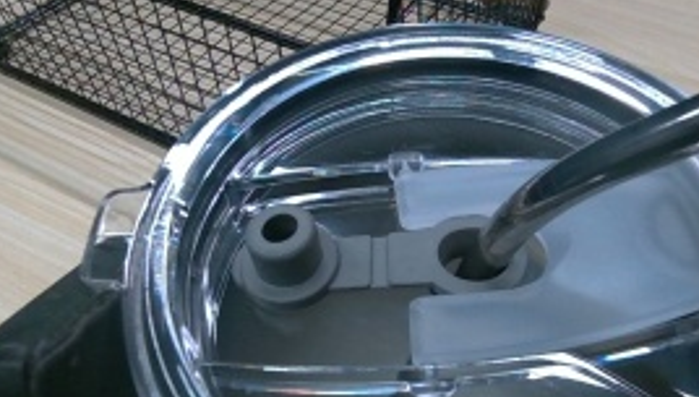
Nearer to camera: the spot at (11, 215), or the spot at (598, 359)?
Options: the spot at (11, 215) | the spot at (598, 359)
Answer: the spot at (598, 359)
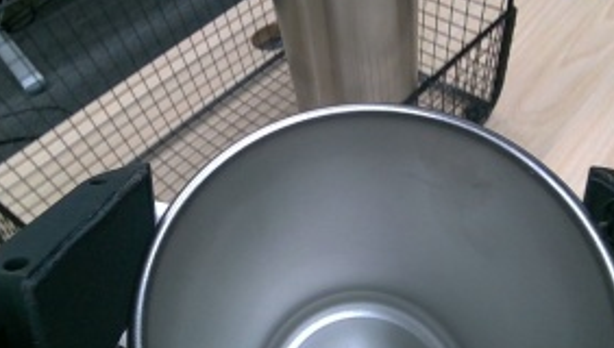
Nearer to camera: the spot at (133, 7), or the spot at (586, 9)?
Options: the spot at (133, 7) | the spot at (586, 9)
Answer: the spot at (586, 9)
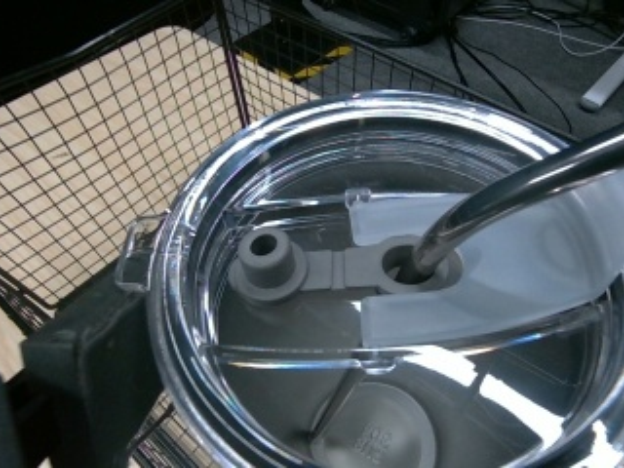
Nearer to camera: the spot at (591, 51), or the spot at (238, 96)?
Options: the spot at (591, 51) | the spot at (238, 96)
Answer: the spot at (238, 96)
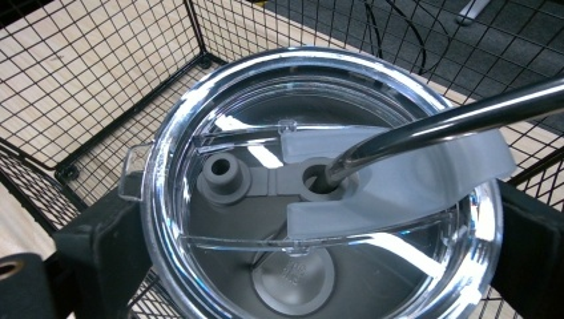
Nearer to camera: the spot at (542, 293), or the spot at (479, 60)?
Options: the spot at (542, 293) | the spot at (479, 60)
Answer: the spot at (542, 293)
